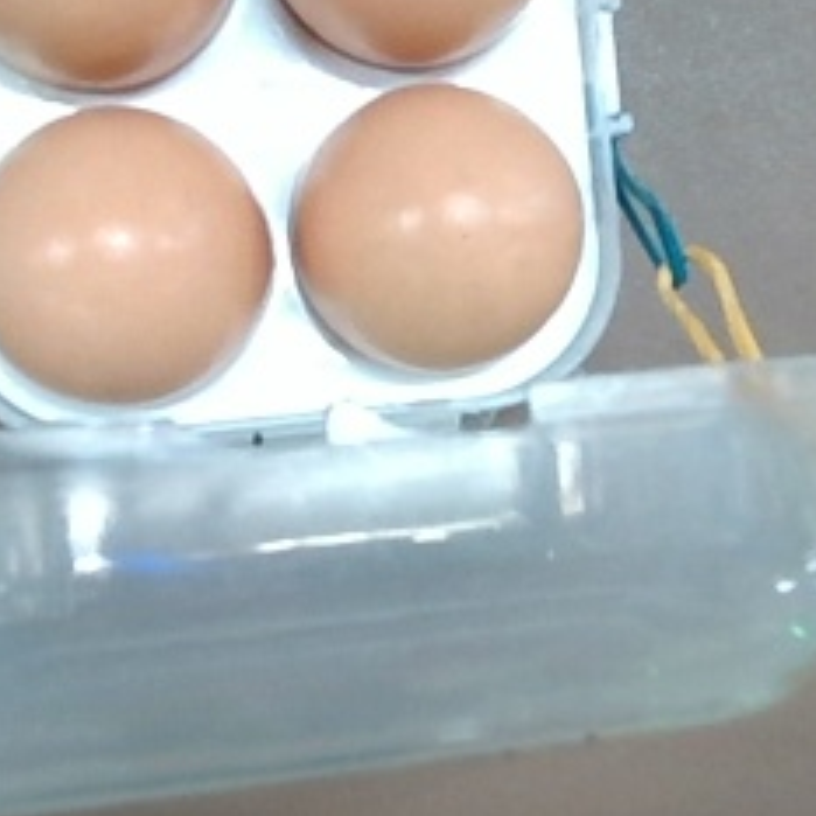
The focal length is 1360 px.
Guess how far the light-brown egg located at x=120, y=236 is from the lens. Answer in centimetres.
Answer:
~17.7 cm
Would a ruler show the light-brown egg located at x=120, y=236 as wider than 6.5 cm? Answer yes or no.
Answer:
No
